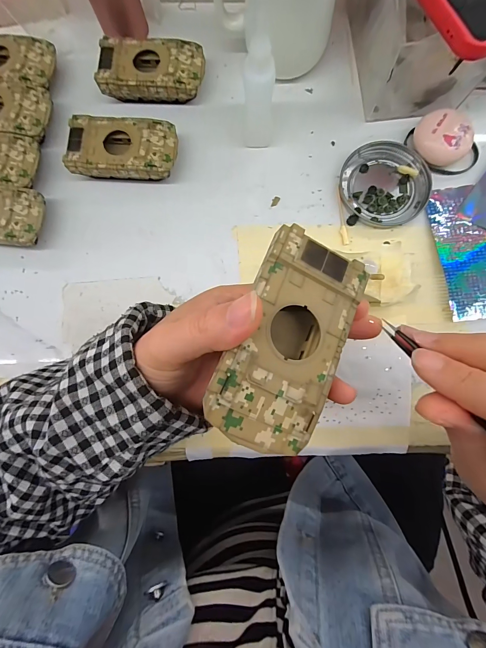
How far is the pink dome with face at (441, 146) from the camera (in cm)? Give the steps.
Edges: (404, 143), (475, 143)
Real size ≈ 6.2 cm
Apparent size = 475 − 404 = 71 px
Focal length ≈ 300 px
Depth = focal length × real size ÷ apparent size = 300 × 6.2 ÷ 71 = 26.2 cm
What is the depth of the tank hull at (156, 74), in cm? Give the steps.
Edges: (97, 68), (204, 72)
Real size ≈ 10.3 cm
Apparent size = √((204 − 97)² + (72 − 68)²) = 107 px
Depth = focal length × real size ÷ apparent size = 300 × 10.3 ÷ 107 = 28.9 cm
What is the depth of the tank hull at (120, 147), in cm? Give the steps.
Edges: (67, 145), (177, 152)
Real size ≈ 10.2 cm
Apparent size = √((177 − 67)² + (152 − 145)²) = 110 px
Depth = focal length × real size ÷ apparent size = 300 × 10.2 ÷ 110 = 27.8 cm
